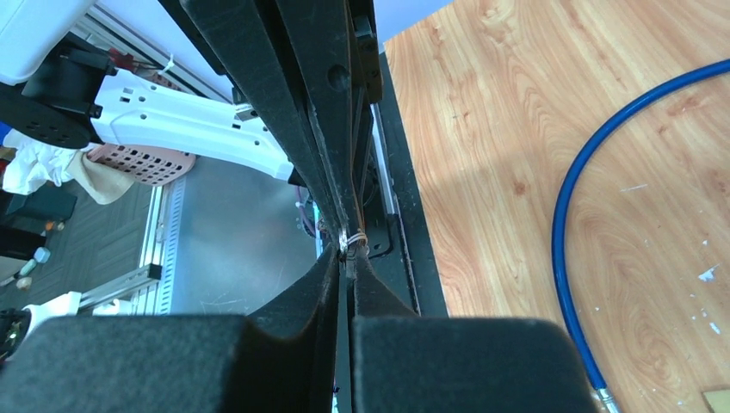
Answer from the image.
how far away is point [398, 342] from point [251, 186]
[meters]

I get 0.673 meters.

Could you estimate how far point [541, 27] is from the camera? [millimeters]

Estimated at 478 millimeters.

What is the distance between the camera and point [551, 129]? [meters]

Roughly 0.422 meters.

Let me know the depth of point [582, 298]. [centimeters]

It's 34.7 centimeters away.

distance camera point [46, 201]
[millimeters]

Point [46, 201] sits about 3232 millimeters away.

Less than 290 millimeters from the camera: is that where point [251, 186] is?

no

